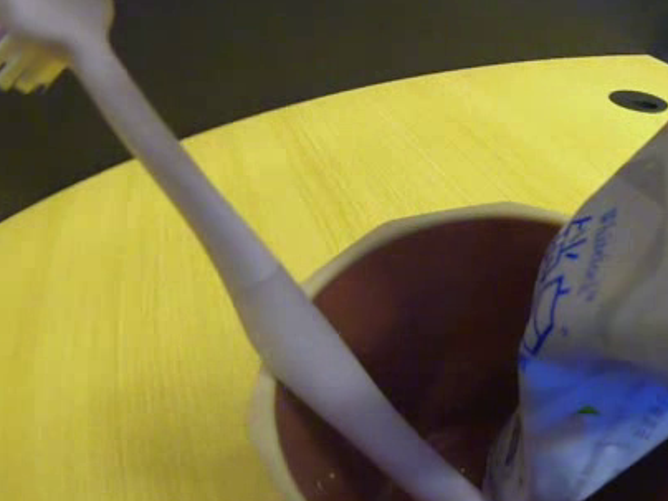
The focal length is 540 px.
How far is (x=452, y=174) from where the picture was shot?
0.34 metres

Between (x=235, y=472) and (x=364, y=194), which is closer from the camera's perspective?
(x=235, y=472)

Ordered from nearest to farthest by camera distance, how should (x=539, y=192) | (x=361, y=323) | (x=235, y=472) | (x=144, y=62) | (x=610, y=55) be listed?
(x=361, y=323) → (x=235, y=472) → (x=539, y=192) → (x=144, y=62) → (x=610, y=55)

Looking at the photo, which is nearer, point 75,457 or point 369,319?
point 369,319

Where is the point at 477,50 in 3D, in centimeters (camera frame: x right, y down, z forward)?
(11.6, -22.4, 46.8)

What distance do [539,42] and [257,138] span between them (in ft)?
0.94

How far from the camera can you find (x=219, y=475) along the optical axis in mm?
198

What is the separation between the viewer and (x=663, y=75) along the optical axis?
45.8cm

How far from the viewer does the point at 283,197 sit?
1.143 ft

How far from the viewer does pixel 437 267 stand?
4.31 inches

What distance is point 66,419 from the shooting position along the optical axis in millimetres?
243

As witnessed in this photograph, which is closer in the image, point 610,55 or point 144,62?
point 144,62

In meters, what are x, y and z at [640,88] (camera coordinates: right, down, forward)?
(0.268, -0.196, 0.431)

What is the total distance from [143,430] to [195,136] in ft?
1.02

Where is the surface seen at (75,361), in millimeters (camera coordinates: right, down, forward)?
(-151, 57, 274)

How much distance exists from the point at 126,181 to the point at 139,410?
258 mm

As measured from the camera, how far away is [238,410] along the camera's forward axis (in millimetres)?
222

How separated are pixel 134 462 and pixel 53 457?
56mm

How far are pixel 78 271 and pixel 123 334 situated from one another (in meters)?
0.09

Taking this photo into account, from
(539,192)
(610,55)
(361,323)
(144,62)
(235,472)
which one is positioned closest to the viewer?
(361,323)

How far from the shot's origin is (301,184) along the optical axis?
35.8 cm

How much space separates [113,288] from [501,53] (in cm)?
40.9

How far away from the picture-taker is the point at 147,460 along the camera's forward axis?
21.2cm
